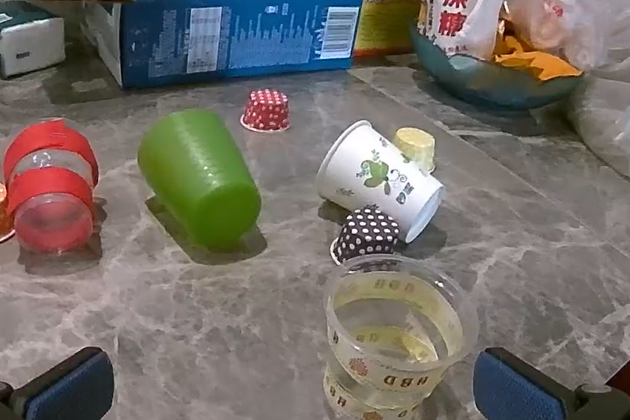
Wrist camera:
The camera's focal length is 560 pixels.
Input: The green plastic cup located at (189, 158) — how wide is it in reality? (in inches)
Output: 2.4 inches
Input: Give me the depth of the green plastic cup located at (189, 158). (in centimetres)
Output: 35.4 centimetres
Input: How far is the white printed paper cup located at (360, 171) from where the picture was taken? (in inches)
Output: 15.1 inches
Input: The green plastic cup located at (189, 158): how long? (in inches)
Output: 3.9 inches
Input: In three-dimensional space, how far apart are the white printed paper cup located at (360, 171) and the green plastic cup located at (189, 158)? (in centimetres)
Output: 11.7 centimetres
